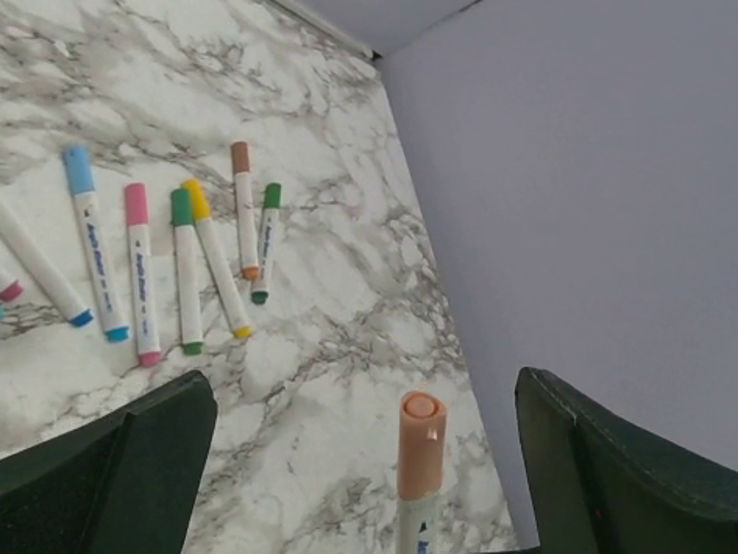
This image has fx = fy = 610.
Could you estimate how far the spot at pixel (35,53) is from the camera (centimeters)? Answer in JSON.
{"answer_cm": 39.1}

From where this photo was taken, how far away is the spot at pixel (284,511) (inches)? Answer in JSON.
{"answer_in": 17.5}

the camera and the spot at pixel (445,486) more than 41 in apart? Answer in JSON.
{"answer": false}

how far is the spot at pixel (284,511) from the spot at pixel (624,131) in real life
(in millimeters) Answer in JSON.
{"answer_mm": 604}

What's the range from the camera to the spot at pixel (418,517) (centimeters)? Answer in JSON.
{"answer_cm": 17.0}

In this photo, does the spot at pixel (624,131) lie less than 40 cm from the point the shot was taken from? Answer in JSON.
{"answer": false}

